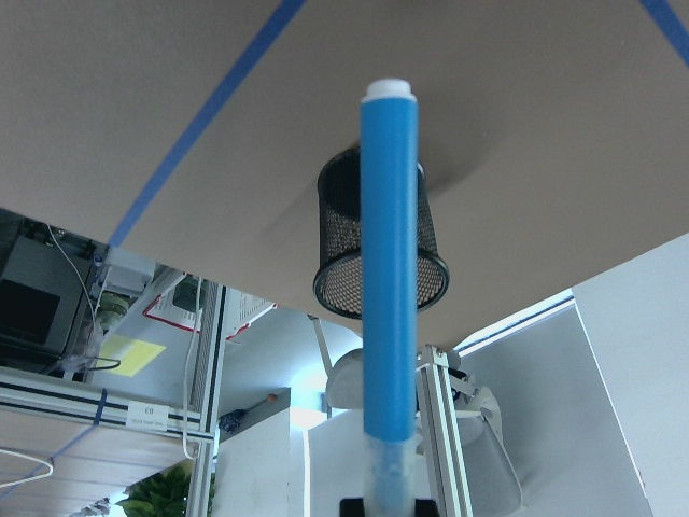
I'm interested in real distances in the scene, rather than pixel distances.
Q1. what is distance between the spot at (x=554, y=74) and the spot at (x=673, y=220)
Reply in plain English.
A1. Best guess: 8.6 inches.

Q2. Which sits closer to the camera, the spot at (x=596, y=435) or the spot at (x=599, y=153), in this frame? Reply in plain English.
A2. Should be the spot at (x=599, y=153).

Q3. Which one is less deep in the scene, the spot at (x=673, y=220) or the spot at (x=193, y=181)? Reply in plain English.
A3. Pretty sure it's the spot at (x=193, y=181).

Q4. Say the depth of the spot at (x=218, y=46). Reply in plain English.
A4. Roughly 11.5 inches from the viewpoint.

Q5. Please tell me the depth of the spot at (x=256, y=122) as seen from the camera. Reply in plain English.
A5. It's roughly 13.3 inches from the lens.

